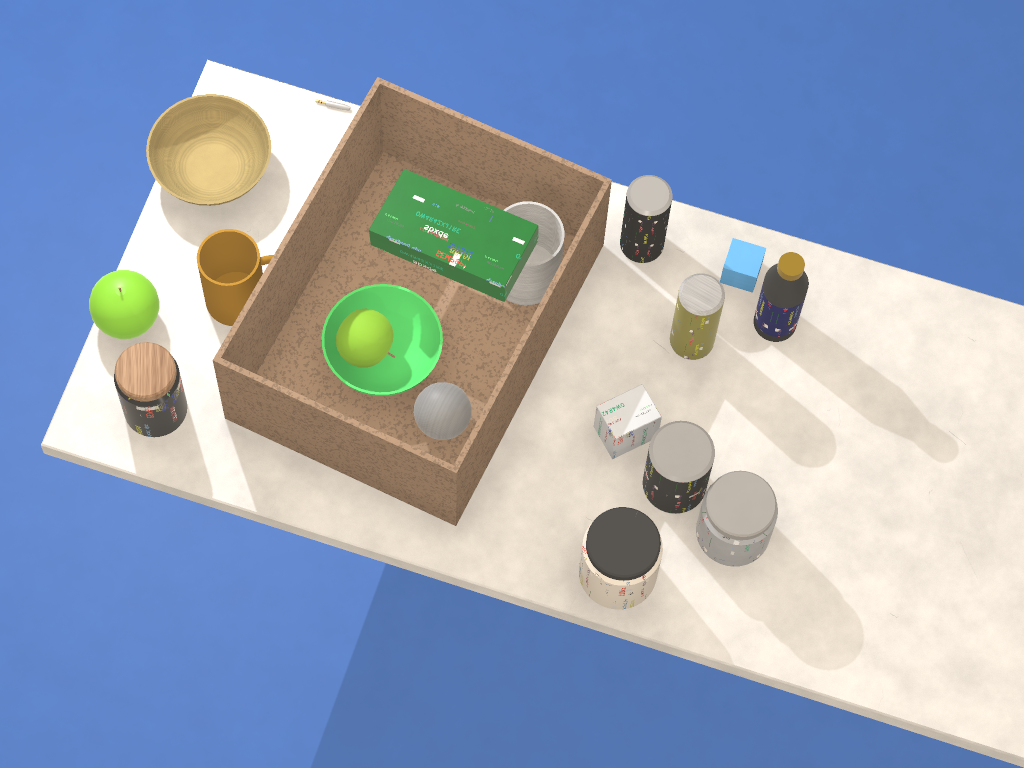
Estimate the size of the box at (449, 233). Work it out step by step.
Actual size ~ 17.8 cm
Edge pixels: (383, 205), (524, 265)
Apparent size = sqrt((524 - 383)**2 + (265 - 205)**2) = 153 px
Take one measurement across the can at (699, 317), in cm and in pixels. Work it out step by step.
Actual size ~ 5.0 cm
Edge pixels: (675, 312), (718, 321)
Apparent size = sqrt((718 - 675)**2 + (321 - 312)**2) = 44 px
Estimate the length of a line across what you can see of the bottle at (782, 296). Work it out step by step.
Actual size ~ 5.0 cm
Edge pixels: (761, 290), (803, 303)
Apparent size = sqrt((803 - 761)**2 + (303 - 290)**2) = 44 px
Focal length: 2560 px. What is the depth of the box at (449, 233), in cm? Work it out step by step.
Distance from the camera = focal length * actual size / apparent size = 2560 * 17.8 / 153 = 297.8 cm
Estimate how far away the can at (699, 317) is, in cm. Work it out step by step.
Distance from the camera = focal length * actual size / apparent size = 2560 * 5.0 / 44 = 290.9 cm
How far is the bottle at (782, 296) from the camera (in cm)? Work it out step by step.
Distance from the camera = focal length * actual size / apparent size = 2560 * 5.0 / 44 = 290.9 cm
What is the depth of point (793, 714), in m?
3.657
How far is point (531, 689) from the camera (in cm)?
366.2
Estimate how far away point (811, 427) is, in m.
2.993
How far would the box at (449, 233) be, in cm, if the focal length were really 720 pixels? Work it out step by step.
Distance from the camera = focal length * actual size / apparent size = 720 * 17.8 / 153 = 83.8 cm
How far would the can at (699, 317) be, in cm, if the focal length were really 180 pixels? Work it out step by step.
Distance from the camera = focal length * actual size / apparent size = 180 * 5.0 / 44 = 20.5 cm
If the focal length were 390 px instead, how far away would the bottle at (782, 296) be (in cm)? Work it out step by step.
Distance from the camera = focal length * actual size / apparent size = 390 * 5.0 / 44 = 44.3 cm
